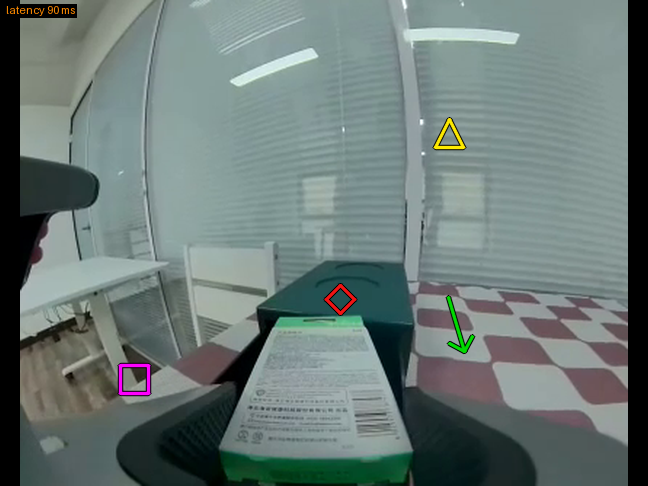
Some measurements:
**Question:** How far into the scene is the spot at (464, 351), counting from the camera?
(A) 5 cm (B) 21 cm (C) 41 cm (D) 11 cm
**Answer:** B

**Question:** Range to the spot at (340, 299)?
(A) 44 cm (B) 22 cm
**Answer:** B

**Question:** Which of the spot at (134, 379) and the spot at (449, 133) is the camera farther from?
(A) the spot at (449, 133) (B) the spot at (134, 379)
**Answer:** B

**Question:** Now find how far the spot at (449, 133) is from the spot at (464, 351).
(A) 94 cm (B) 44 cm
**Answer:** B

